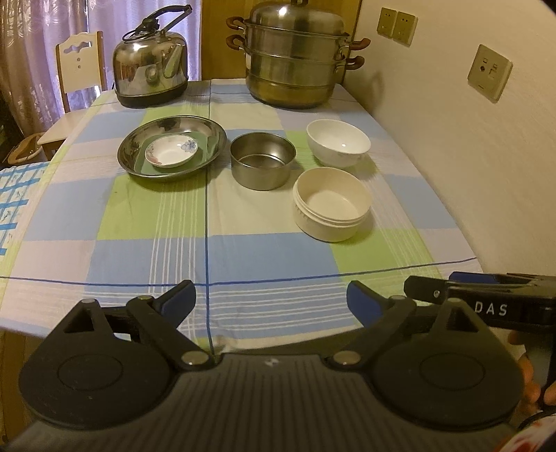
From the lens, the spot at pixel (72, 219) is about 0.34 meters away.
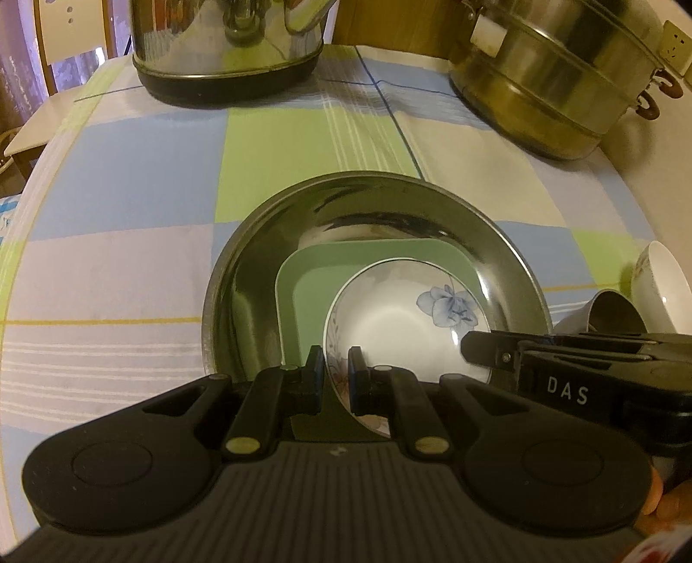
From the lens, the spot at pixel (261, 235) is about 0.18 meters away.
